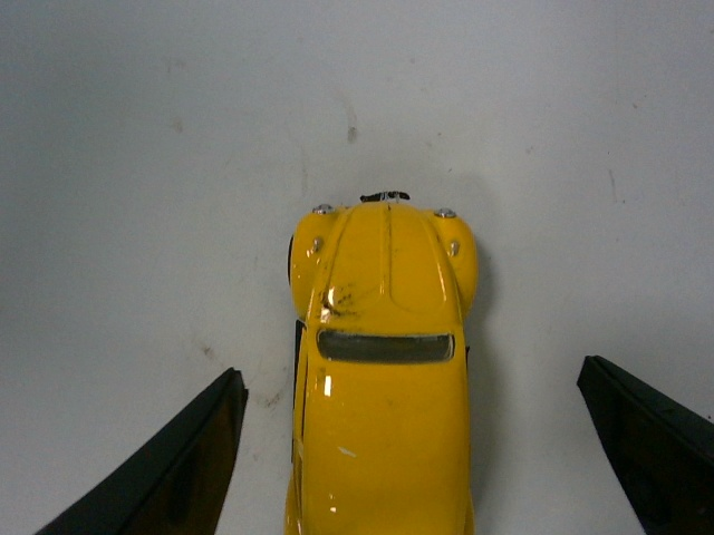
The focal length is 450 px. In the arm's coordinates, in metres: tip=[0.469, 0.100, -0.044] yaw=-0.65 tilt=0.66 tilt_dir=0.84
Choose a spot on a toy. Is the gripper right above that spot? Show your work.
Toy: at (383, 272)
Spot straight below the gripper: (392, 372)
Gap right in the image ≈ -0.002 m
Gap up in the image ≈ 0.022 m
Image right, in the arm's axes = (cos(yaw), sin(yaw)) = (cos(-0.65), sin(-0.65)) = (0.796, -0.605)
Image up, in the arm's axes = (-sin(yaw), cos(yaw)) = (0.605, 0.796)
Move = gap right × image right + gap up × image up = -0.002 × (0.796, -0.605) + 0.022 × (0.605, 0.796) = (0.012, 0.019) m
Target = tip + move = (0.469, 0.100) + (0.012, 0.019) = (0.481, 0.119) m
Length of the move = √(0.012² + 0.019²) = 0.022 m
Lined up (within 0.02 m)? 0.022 ≥ 0.02, so no
